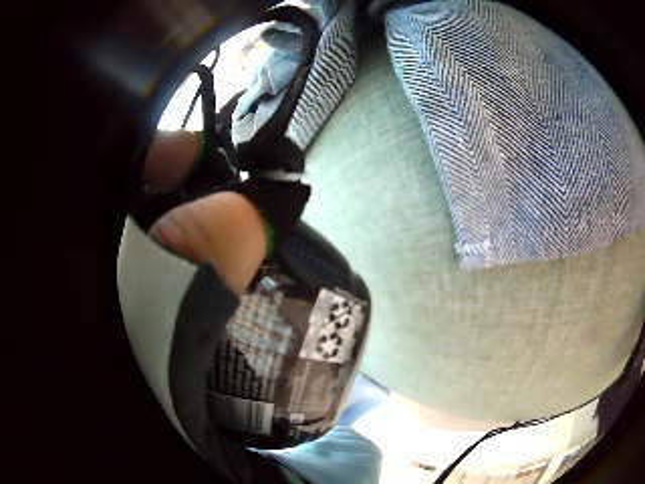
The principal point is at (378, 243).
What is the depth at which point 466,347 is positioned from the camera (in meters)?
0.096

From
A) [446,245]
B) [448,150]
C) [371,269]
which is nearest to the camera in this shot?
[448,150]

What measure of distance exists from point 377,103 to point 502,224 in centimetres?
10.3

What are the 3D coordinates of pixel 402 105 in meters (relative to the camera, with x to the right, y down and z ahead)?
(0.014, -0.083, 0.075)

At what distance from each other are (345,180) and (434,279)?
92 millimetres

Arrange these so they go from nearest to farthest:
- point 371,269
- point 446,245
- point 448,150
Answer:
point 448,150
point 446,245
point 371,269

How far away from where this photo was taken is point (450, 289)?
0.305 feet

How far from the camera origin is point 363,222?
0.116 meters

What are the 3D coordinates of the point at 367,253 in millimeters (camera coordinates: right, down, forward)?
(-8, 7, 121)

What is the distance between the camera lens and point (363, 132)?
95 millimetres

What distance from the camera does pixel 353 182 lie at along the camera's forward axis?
111 mm

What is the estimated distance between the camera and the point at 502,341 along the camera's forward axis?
0.078 m

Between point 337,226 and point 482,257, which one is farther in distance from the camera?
point 337,226

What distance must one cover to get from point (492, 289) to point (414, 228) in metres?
0.059

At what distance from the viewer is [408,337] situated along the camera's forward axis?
12.4 centimetres

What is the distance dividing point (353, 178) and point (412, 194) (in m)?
0.045

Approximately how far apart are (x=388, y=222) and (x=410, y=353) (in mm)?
120

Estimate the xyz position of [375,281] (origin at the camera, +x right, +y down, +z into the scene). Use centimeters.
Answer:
(-0.2, 2.9, 12.5)

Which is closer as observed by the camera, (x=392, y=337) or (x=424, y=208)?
(x=424, y=208)

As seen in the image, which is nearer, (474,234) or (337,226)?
(474,234)

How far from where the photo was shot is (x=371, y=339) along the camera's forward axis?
154 millimetres

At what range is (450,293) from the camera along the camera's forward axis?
9.4 centimetres

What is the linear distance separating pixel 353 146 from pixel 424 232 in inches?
3.02
